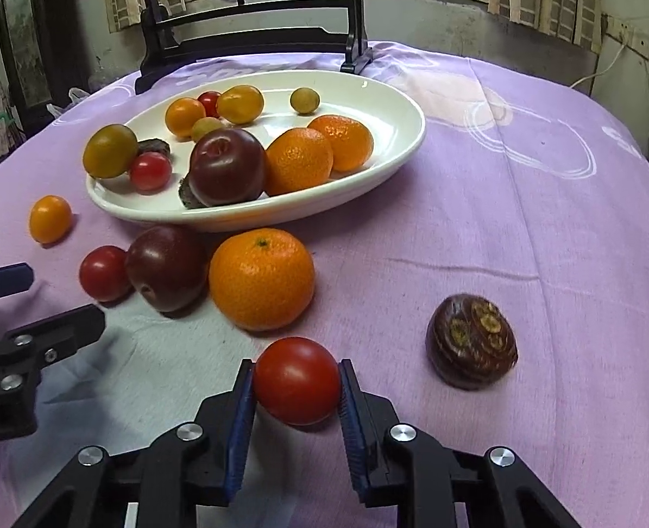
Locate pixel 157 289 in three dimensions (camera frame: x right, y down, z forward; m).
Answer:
(-0.074, 0.010, 0.135)

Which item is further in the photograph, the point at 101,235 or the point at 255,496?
the point at 101,235

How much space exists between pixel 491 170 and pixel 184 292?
0.753 ft

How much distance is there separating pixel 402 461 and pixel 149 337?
128 mm

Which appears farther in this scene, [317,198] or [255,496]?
[317,198]

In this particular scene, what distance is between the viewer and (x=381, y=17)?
822mm

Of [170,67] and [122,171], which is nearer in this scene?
[122,171]

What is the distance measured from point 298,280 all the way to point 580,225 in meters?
0.21

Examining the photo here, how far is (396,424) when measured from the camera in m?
0.08

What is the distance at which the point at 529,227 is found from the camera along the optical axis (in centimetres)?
18.9

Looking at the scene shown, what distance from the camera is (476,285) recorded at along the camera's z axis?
16.1 centimetres

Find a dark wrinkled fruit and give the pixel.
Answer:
(471, 342)

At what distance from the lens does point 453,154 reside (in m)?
0.25

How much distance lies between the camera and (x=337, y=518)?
0.09 m

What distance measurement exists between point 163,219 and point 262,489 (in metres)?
0.12

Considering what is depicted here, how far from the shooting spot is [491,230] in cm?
18.8

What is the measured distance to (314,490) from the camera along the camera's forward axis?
0.10 meters

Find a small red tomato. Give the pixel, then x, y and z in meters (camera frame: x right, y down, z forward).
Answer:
(296,380), at (-0.008, 0.037, 0.101)

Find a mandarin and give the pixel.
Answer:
[261,277]

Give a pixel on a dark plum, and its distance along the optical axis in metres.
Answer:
[227, 173], 0.135 metres

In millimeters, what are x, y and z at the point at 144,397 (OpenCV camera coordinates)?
(-77, 57, 122)
